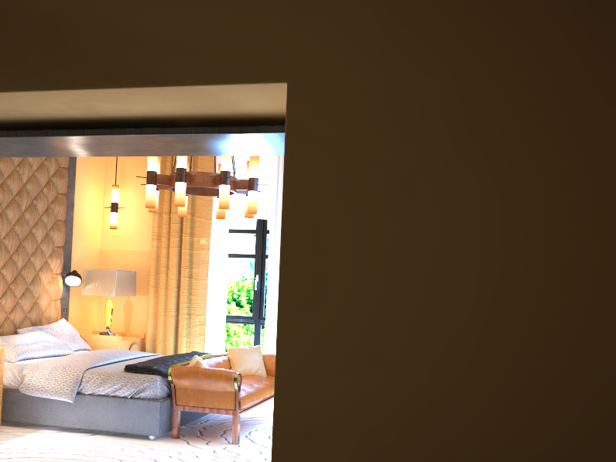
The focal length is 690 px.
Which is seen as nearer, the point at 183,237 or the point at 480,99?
the point at 480,99

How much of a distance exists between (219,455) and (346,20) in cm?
347

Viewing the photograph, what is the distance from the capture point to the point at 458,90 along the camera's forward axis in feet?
9.38

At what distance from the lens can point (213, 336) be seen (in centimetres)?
792

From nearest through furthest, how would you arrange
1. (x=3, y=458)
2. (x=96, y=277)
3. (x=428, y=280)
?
(x=428, y=280) < (x=3, y=458) < (x=96, y=277)

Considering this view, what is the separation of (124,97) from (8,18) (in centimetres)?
69

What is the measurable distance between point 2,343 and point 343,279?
456 cm

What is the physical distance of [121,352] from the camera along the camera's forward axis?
6635mm

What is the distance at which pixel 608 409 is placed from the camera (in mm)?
2611

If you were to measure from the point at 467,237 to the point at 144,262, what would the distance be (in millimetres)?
6170

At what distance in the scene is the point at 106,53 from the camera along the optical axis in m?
3.26

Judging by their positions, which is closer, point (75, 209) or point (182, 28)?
point (182, 28)

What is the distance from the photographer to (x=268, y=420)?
6584 mm

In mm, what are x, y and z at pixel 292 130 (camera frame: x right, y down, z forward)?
(-66, -436, 3011)

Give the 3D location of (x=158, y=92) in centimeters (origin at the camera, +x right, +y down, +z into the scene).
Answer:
(-71, -65, 327)

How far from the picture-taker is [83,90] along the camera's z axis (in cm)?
328

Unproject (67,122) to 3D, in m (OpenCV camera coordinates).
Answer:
(-1.38, -0.62, 3.96)

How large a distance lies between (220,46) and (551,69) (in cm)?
141

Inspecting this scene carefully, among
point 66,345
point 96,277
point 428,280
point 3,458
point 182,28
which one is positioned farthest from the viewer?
point 96,277

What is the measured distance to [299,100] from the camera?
119 inches

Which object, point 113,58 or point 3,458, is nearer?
point 113,58

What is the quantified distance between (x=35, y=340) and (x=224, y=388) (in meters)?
2.20

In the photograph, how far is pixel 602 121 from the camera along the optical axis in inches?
107
